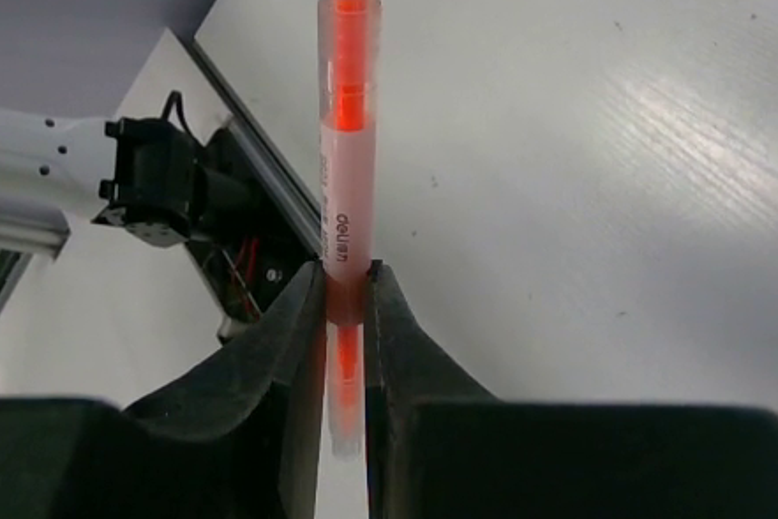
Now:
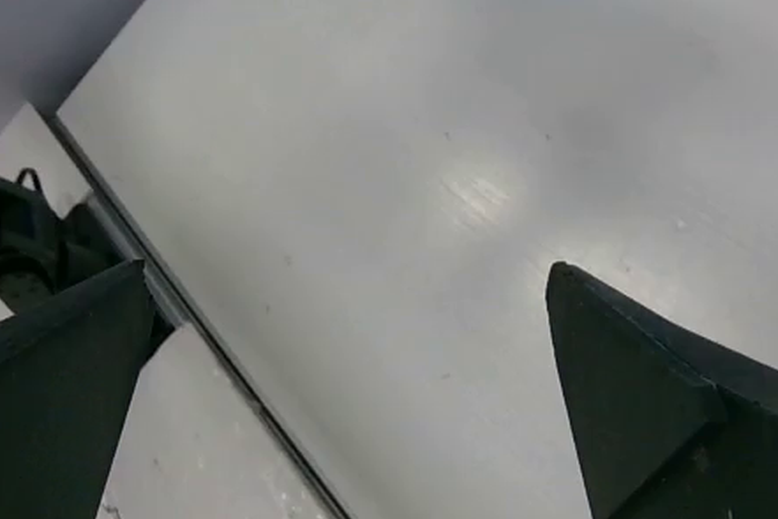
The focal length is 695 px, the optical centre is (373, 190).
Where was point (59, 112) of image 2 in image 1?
[196, 35]
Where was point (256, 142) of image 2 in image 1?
[394, 51]
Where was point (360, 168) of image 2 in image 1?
[512, 73]
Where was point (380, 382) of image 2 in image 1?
[541, 317]
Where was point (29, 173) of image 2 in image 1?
[175, 99]
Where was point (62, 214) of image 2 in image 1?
[204, 141]
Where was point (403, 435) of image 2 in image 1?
[570, 378]
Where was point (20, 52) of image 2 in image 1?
out of view
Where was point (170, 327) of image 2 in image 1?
[313, 255]
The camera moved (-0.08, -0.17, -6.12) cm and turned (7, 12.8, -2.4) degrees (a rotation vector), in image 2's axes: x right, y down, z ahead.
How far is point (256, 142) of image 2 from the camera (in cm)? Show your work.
Same point in image 1: (394, 51)
Lens distortion: small
Corrected for the turn = (394, 51) rotated by (-7, -12.8, 2.4) degrees = (242, 134)
Shift in x = 242 − 256 = -14 px
Pixels from centre = 242 − 373 = -131 px
Depth = (focal length × move right − pixels from centre × move ahead) / shift = (695 × (-0.08) − (-131) × (-6.12)) / (-14) = (-55.6 − 801.72) / (-14) = -857.32 / (-14) = 61.2 cm
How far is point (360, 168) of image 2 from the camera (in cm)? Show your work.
Same point in image 1: (512, 73)
Lens distortion: small
Corrected for the turn = (512, 73) rotated by (-7, -12.8, 2.4) degrees = (357, 163)
Shift in y = 163 − 168 = -5 px, too small to triangulate
Depth ≈ 55.5 cm
